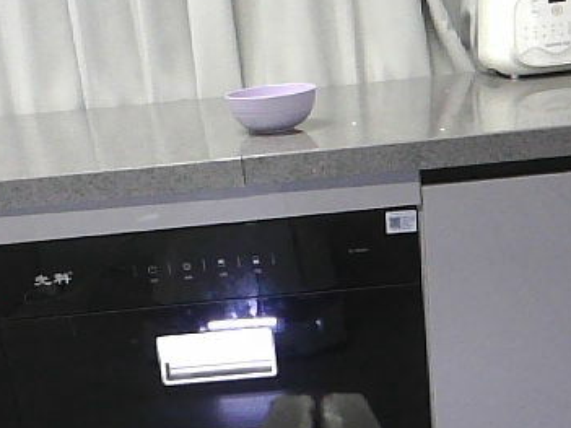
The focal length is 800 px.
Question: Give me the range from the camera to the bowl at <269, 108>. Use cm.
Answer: About 113.3 cm from the camera.

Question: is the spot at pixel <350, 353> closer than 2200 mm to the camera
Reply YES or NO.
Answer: YES

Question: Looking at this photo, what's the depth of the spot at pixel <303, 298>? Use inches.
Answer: Approximately 43.6 in.

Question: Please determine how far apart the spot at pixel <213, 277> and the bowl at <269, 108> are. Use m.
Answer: Approximately 0.246 m.

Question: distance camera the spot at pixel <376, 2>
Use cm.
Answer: I'd say 161.5 cm.

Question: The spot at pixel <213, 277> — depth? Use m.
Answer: About 1.105 m from the camera.

